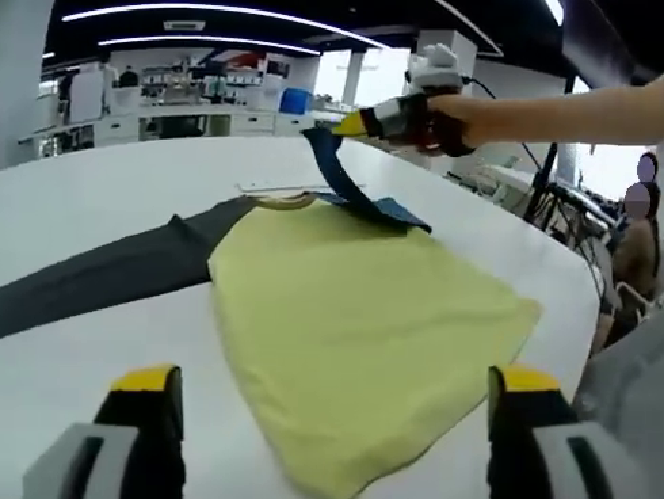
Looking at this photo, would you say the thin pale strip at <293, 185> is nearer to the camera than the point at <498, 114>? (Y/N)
N
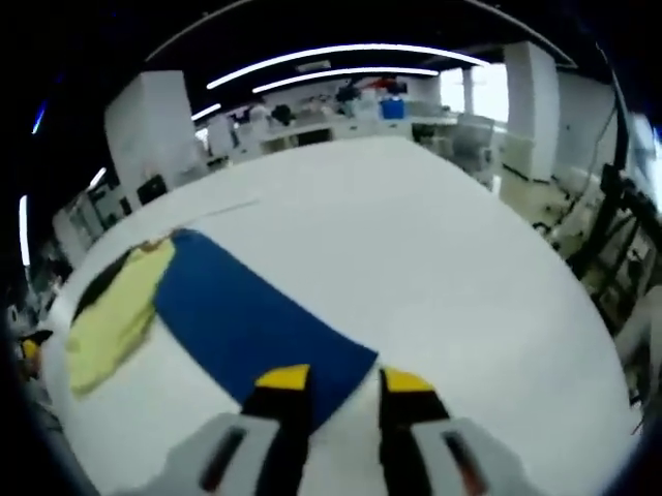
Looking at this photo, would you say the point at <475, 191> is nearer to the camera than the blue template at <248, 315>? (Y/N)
N
